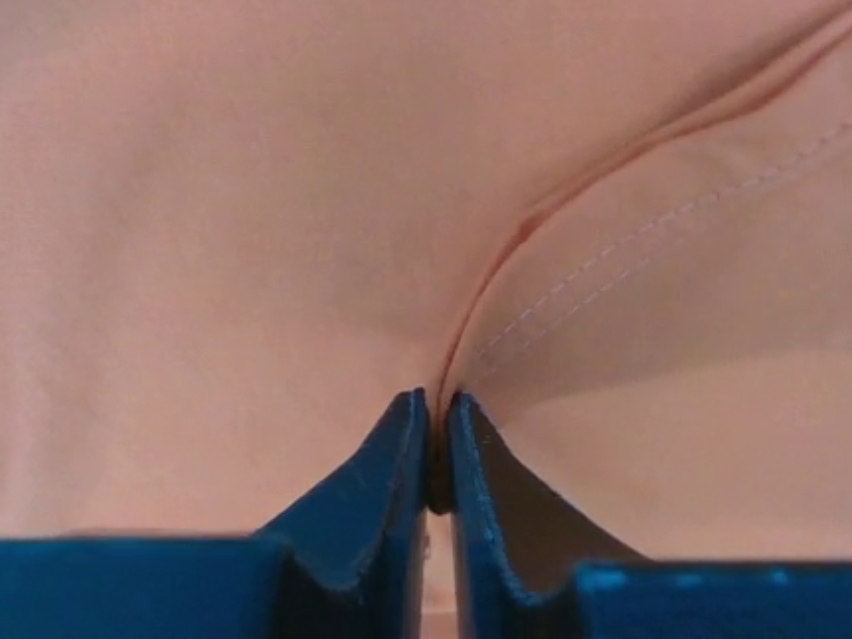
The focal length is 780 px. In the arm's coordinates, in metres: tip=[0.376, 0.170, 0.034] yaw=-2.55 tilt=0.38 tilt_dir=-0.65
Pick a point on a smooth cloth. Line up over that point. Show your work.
Smooth cloth: pixel (206, 143)
Where the gripper would land: (438, 407)
Error right in the picture ~ -0.047 m
Error up in the picture ~ 0.045 m
Picture right, in the arm's axes = (cos(yaw), sin(yaw)) = (cos(-2.55), sin(-2.55)) = (-0.830, -0.558)
Picture up, in the arm's axes = (-sin(yaw), cos(yaw)) = (0.558, -0.830)
Move = error right * picture right + error up * picture up = -0.047 * (-0.830, -0.558) + 0.045 * (0.558, -0.830) = (0.064, -0.011) m
Target = tip + move = (0.376, 0.170) + (0.064, -0.011) = (0.440, 0.159) m
Length of the move = sqrt(0.064**2 + (-0.011)**2) = 0.065 m
Lined up before the move (within 0.02 m)? 0.065 >= 0.02, so no
